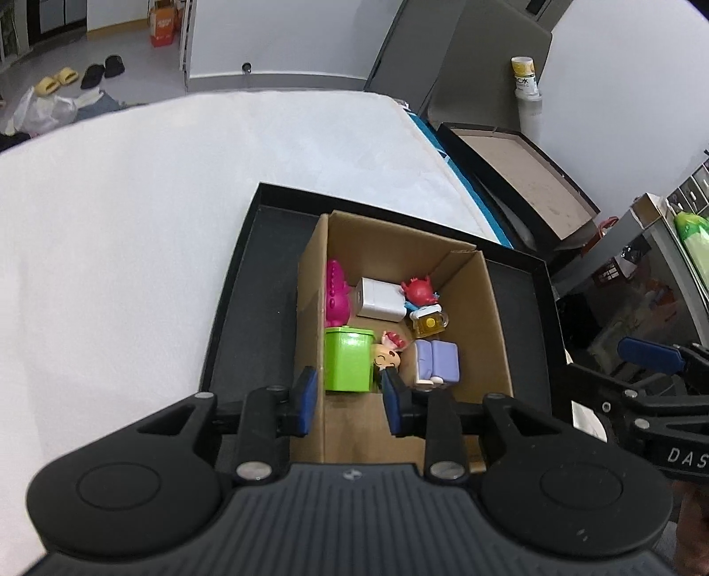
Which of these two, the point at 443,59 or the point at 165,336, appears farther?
the point at 443,59

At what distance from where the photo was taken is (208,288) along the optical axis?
0.985ft

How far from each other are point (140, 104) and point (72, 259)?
1230 mm

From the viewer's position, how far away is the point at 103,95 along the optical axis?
950 mm

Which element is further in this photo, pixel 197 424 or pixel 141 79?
pixel 141 79

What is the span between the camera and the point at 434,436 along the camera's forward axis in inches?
2.90

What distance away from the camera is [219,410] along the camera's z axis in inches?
3.59

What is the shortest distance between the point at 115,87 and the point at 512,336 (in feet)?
5.901

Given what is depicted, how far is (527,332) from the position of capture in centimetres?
39.7

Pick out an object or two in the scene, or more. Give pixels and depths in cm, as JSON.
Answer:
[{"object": "open cardboard box", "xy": [479, 310], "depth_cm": 28.0}, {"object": "white bed", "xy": [133, 222], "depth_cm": 30.5}, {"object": "shallow black tray", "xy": [248, 310], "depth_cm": 30.0}]

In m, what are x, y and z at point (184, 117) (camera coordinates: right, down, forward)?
(-0.256, -0.275, 0.406)

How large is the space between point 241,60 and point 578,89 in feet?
4.320

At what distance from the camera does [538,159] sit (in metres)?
0.790

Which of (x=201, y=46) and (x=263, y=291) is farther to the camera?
(x=201, y=46)

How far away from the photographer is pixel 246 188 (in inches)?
14.75

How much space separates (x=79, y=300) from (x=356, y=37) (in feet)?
5.215

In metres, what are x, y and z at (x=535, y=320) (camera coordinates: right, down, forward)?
(0.260, 0.034, 0.412)

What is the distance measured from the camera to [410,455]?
0.880ft
